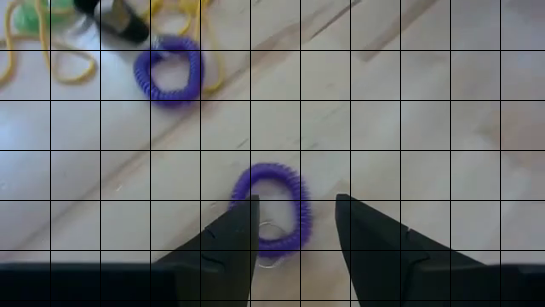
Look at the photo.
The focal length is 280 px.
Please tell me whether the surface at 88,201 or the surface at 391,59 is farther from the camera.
surface at 391,59
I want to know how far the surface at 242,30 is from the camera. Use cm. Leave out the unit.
21.1
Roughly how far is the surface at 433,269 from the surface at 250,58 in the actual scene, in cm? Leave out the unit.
18.2
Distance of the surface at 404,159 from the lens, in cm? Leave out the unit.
17.9
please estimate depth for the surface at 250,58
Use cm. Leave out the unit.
20.2
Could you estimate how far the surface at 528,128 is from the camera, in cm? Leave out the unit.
19.0
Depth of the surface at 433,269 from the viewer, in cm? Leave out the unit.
5.5
